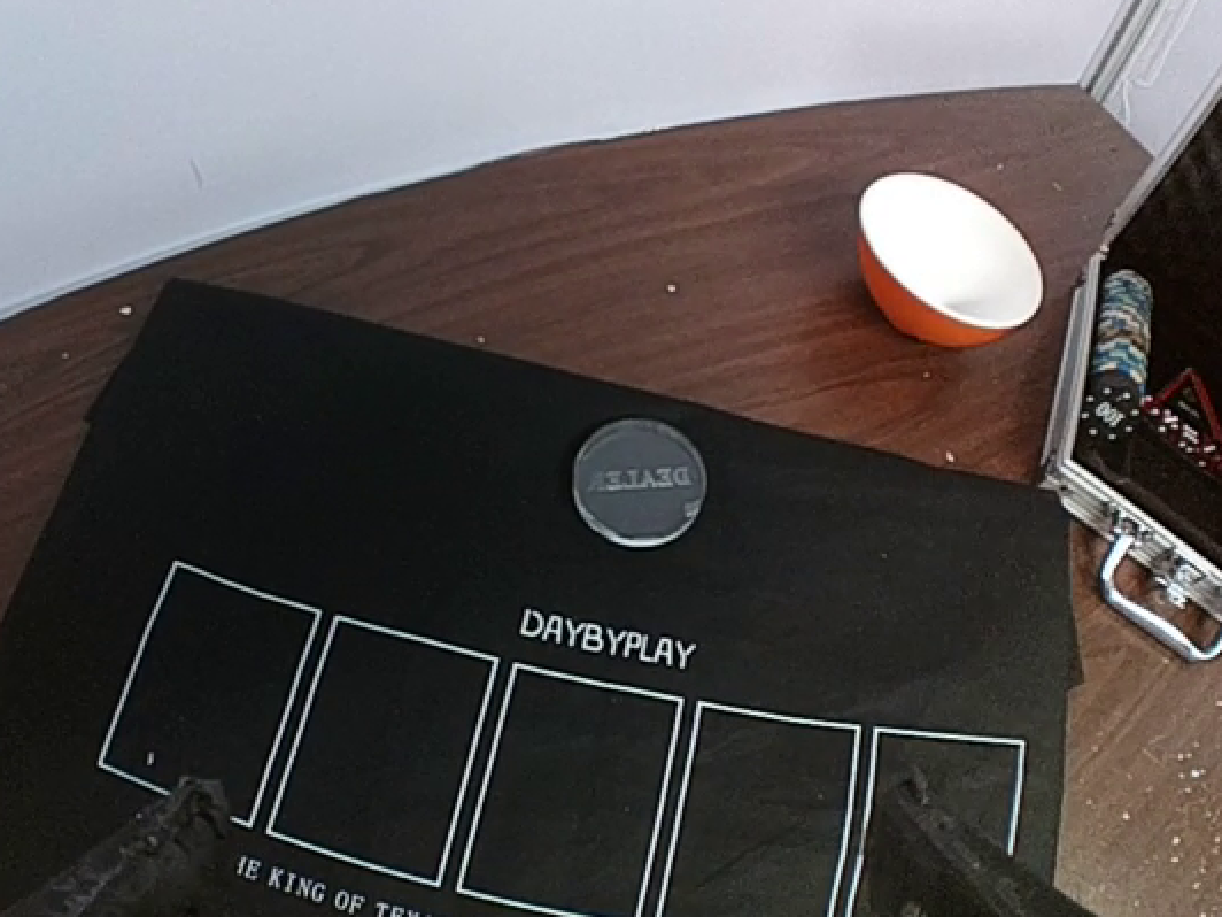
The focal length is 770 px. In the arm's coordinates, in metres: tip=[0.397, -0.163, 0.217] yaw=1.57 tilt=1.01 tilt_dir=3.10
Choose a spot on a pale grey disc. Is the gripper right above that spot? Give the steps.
Pale grey disc: pixel (637, 472)
Going straight down, the gripper lands at: (522, 871)
Error right in the image ≈ 0.049 m
Error up in the image ≈ 0.170 m
Image right, in the arm's axes = (cos(yaw), sin(yaw)) = (cos(1.57), sin(1.57)) = (0.001, 1.000)
Image up, in the arm's axes = (-sin(yaw), cos(yaw)) = (-1.000, 0.001)
Move = error right · image right + error up · image up = 0.049 · (0.001, 1.000) + 0.170 · (-1.000, 0.001) = (-0.170, 0.049) m
Target = tip + move = (0.397, -0.163) + (-0.170, 0.049) = (0.227, -0.114) m
Distance to move = √((-0.170)² + 0.049²) = 0.177 m
Lined up (within 0.02 m)? 0.177 ≥ 0.02, so no
